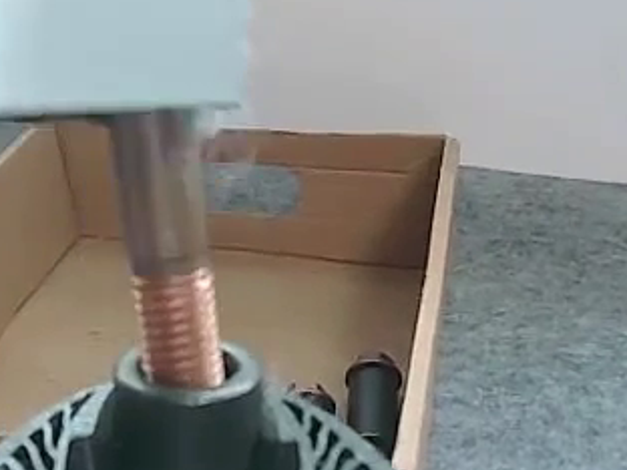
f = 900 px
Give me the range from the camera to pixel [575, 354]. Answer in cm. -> About 34.7 cm
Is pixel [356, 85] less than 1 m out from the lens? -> Yes
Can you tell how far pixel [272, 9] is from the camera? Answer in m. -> About 0.452 m
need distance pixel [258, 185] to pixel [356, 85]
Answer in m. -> About 0.099 m
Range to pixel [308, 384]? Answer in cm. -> About 33.8 cm
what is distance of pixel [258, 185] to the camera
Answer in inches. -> About 15.4 in
